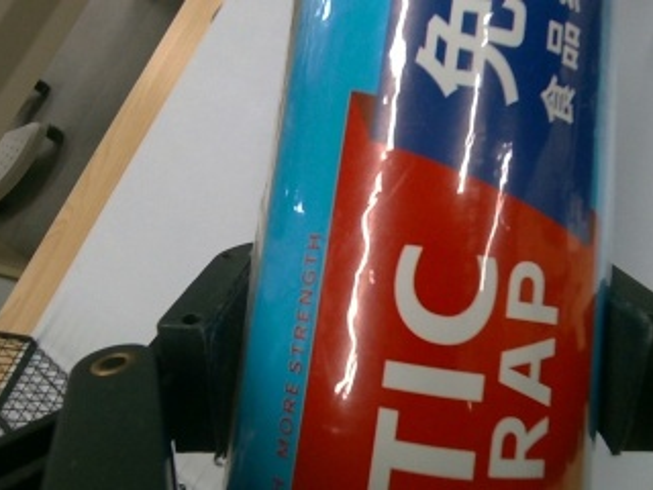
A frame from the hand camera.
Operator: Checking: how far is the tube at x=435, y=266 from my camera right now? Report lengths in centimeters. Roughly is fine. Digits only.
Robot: 6
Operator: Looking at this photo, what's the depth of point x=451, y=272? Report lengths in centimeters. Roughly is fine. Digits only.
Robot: 6
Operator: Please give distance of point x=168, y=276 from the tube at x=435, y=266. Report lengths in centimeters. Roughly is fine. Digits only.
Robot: 29
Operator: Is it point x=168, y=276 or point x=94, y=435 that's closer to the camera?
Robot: point x=94, y=435
